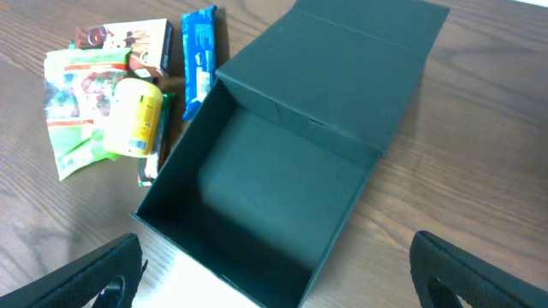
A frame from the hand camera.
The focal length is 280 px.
Which side would I find the yellow can near (135,108) on relative to my fingers, left or right?
=> left
How far should I advance the hand so its fingertips are level with the yellow can near (135,108)?
=> 254 mm
